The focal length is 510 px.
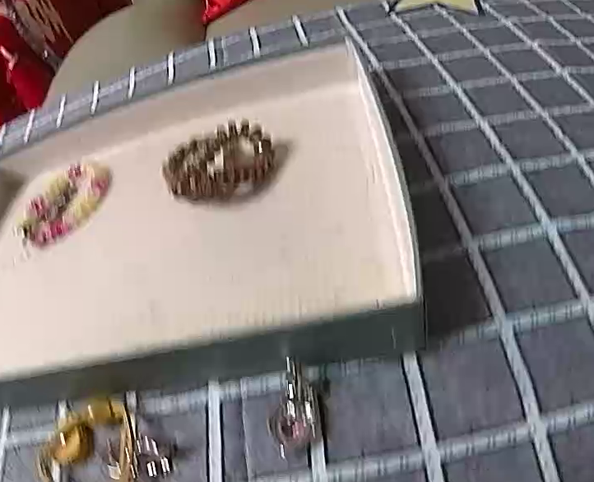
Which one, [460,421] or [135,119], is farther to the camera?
[135,119]

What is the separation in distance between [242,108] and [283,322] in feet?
0.68

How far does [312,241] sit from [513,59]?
207mm

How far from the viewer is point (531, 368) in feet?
0.55

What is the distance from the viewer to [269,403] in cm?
18.4

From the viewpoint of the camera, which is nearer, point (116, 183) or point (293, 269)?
point (293, 269)

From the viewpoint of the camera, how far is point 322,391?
182mm

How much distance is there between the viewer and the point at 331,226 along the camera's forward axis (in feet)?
0.78

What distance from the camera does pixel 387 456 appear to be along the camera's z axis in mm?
159

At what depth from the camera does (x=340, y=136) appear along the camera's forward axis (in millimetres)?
285

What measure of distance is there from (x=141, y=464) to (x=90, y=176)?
21.1 centimetres

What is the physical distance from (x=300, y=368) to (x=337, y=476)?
43 millimetres

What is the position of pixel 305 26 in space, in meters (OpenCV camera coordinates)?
(0.010, -0.190, 0.418)

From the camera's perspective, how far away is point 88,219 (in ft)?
0.96

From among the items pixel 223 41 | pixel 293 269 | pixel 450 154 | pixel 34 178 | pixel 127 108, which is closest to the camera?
pixel 293 269

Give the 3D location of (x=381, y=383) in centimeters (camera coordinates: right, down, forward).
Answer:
(3.1, 5.1, 17.9)

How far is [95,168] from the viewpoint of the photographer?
1.060ft

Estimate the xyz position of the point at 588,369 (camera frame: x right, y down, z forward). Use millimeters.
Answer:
(108, 41, 160)

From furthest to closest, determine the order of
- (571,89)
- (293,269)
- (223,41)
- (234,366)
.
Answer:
1. (223,41)
2. (571,89)
3. (293,269)
4. (234,366)

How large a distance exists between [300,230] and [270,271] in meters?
0.03

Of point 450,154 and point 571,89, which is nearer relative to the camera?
point 450,154

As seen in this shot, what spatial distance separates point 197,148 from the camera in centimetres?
30.6

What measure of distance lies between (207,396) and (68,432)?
2.58 inches
